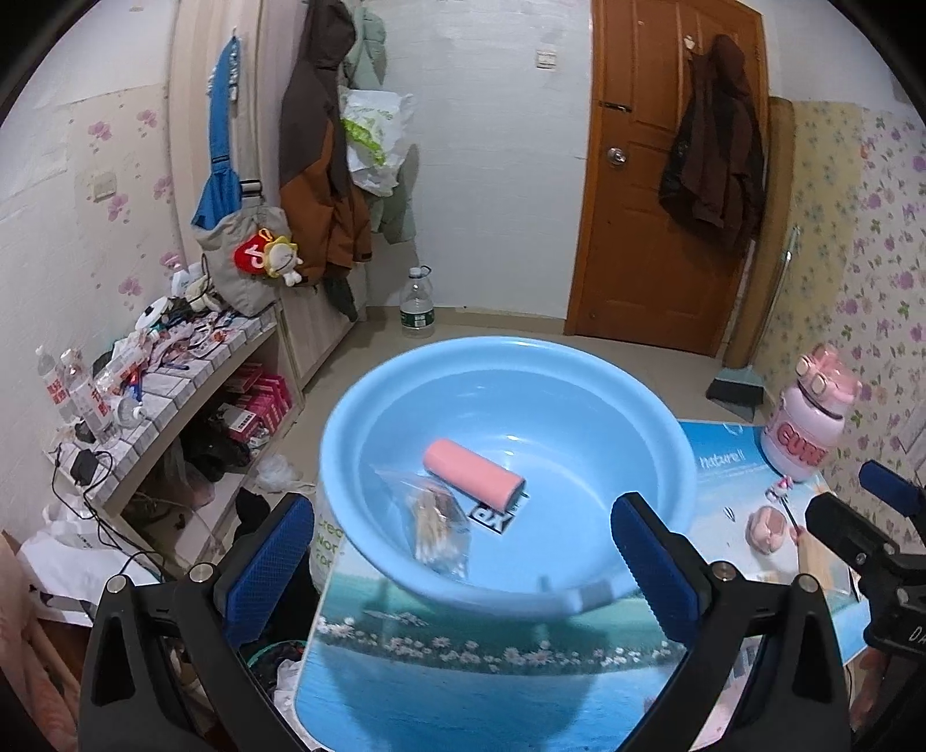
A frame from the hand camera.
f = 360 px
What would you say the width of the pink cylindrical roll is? Measured across, the pink cylindrical roll comes to 32 mm.
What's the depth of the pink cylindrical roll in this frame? The pink cylindrical roll is at a depth of 277 mm.
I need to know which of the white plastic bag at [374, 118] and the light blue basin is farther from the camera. When the white plastic bag at [374, 118] and the light blue basin are compared by camera distance, the farther is the white plastic bag.
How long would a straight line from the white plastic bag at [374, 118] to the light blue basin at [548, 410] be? The direct distance between the white plastic bag at [374, 118] and the light blue basin at [548, 410] works out to 1010 mm.
